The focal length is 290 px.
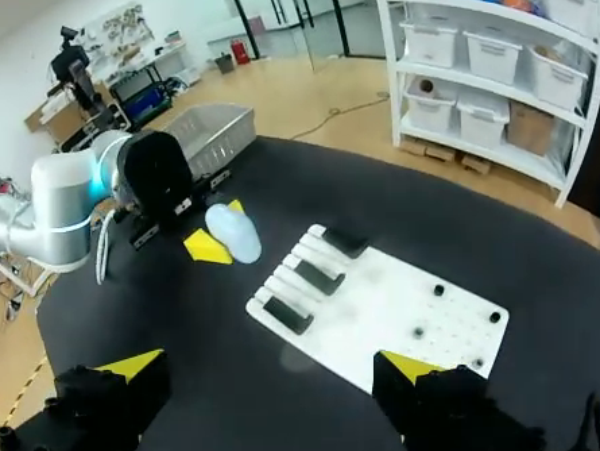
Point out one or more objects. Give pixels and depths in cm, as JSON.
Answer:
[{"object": "case", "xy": [233, 230], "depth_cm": 21.5}, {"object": "board", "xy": [407, 326], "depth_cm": 28.9}]

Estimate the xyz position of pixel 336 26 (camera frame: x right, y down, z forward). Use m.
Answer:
(0.491, -2.515, 2.929)

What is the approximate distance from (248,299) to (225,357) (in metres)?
0.083

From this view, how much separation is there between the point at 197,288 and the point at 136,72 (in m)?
3.784

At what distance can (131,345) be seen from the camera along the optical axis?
0.347m

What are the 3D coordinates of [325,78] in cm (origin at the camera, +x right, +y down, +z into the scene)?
(28.6, -155.5, 273.5)

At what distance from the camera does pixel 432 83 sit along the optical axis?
1.237m

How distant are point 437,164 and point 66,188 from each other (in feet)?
5.718

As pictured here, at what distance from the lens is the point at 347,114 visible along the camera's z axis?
2.139 metres

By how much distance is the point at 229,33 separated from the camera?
12.018 feet

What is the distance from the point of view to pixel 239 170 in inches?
22.10

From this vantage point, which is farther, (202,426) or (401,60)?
(401,60)

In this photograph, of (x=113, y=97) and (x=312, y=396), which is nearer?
(x=312, y=396)

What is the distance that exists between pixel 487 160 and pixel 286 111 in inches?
65.92

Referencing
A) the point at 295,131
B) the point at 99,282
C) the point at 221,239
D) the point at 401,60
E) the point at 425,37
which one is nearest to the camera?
the point at 221,239

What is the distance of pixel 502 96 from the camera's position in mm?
1242

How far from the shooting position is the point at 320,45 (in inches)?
125.63

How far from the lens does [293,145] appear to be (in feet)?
1.905
